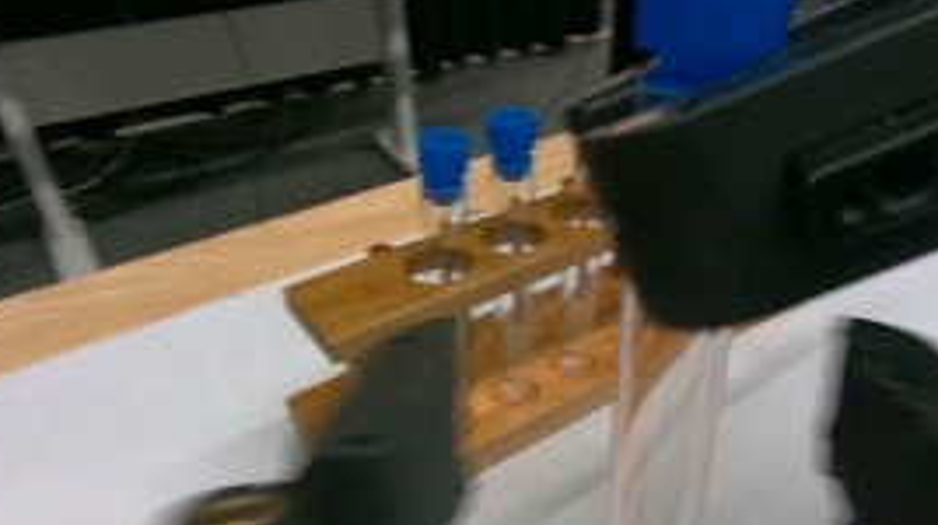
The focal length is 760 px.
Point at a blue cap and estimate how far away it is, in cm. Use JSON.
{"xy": [715, 1], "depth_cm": 6.3}
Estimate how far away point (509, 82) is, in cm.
230.5
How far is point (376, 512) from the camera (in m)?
0.090
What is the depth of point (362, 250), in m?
0.449
